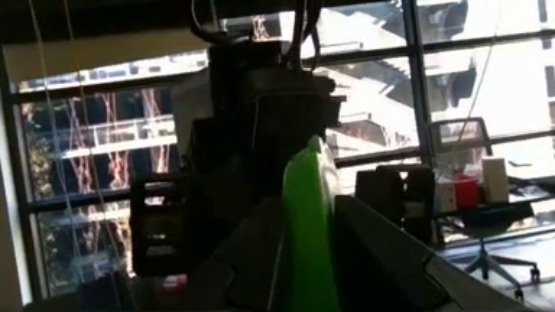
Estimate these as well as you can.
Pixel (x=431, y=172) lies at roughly 11.6 inches from the camera.
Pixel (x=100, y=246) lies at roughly 139.5 inches from the camera.
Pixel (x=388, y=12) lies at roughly 144.4 inches from the camera.
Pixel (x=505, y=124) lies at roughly 151.7 inches from the camera.
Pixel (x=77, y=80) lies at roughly 133.8 inches from the camera.
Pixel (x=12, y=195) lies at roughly 130.7 inches from the camera.
